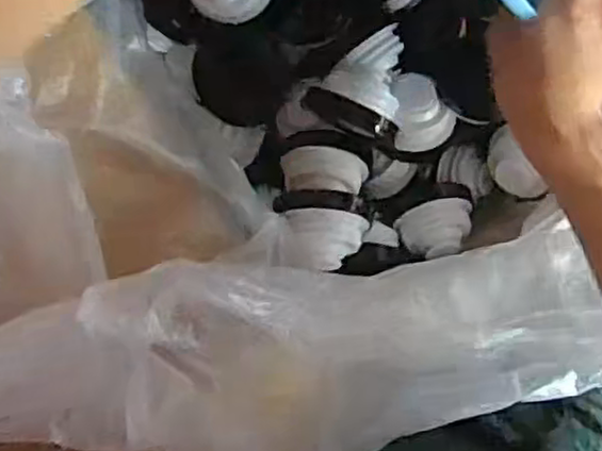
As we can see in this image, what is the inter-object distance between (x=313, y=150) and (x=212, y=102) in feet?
0.30

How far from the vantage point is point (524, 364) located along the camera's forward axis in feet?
1.42

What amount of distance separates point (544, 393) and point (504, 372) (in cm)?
2.7

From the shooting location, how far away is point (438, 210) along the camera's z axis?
628mm

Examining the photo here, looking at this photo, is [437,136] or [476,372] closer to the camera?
[476,372]

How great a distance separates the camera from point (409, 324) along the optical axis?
1.433ft

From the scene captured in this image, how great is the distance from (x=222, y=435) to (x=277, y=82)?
12.52 inches

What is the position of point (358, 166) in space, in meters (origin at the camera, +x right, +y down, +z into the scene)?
(0.048, -0.049, 0.614)

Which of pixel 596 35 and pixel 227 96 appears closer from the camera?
pixel 596 35

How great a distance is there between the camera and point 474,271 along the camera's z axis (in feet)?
1.53

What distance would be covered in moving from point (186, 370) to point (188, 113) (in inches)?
6.73

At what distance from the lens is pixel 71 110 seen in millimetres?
426

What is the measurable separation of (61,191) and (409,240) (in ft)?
0.99

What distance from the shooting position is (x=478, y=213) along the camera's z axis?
2.162ft

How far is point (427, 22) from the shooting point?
0.67 m

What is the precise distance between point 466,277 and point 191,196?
177 millimetres

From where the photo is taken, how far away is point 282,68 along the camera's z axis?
620 millimetres

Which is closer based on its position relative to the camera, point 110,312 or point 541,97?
point 110,312

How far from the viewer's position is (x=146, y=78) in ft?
1.52

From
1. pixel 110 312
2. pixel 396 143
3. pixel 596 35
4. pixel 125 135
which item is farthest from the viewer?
pixel 396 143

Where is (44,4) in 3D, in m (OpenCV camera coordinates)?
(-0.077, -0.068, 0.236)

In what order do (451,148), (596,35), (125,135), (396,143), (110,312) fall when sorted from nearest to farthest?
(110,312)
(596,35)
(125,135)
(396,143)
(451,148)

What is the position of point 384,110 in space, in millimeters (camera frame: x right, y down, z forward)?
(62, -87, 553)
